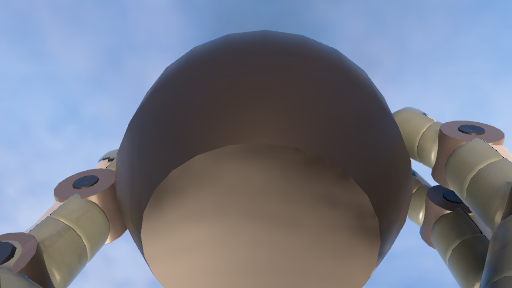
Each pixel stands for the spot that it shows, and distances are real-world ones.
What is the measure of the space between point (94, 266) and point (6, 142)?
0.332 feet

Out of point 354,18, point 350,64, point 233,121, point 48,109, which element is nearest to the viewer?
point 233,121

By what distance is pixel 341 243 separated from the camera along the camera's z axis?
0.084 m

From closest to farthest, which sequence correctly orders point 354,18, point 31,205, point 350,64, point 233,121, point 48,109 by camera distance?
1. point 233,121
2. point 350,64
3. point 354,18
4. point 48,109
5. point 31,205

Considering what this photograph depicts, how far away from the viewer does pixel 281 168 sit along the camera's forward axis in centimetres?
7.5

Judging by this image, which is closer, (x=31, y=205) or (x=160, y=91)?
(x=160, y=91)

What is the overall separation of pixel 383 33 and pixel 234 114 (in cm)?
12.2

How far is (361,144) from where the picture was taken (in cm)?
8.0

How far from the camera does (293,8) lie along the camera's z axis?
0.162m

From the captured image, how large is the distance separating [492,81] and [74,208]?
0.197 metres

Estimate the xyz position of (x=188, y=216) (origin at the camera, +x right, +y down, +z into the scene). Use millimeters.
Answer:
(-16, 18, 82)

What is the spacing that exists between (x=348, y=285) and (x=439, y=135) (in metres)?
0.050

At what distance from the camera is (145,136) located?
8.7cm

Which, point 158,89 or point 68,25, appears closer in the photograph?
point 158,89

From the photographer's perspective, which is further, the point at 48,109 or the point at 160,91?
the point at 48,109

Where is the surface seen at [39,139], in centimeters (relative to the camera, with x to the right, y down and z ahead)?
(-12.6, -0.3, 19.6)

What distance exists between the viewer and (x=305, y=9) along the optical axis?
0.533 ft

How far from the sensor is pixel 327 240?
83mm

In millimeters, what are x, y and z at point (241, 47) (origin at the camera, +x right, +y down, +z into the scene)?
(-4, -26, 91)

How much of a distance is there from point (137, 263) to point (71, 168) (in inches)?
3.18

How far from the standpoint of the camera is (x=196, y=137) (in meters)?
0.077

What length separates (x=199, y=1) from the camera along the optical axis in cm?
16.2

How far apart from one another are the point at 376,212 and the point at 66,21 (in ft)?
0.556
